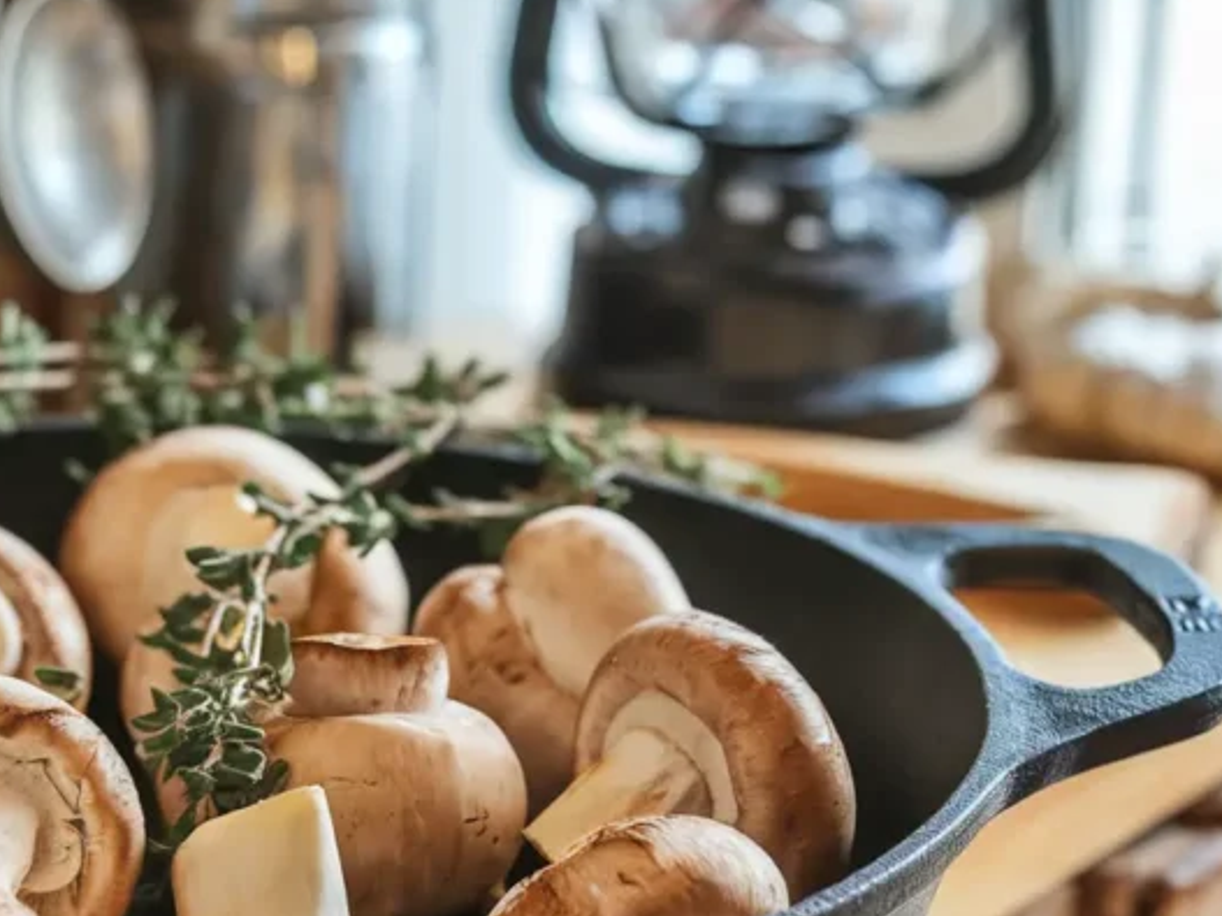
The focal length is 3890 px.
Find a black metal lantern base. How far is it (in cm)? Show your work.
Location: (777, 297)
Endpoints: (569, 293), (972, 302)
Span in the image = sqrt((972 - 569)^2 + (302 - 293)^2) = 403 px
True span: about 11.2 cm
Depth = focal length * true span / span in the image = 3890 * 11.2 / 403 = 108.1 cm
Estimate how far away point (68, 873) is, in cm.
65.0
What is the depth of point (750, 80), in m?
1.114
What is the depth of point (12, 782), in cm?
65.0
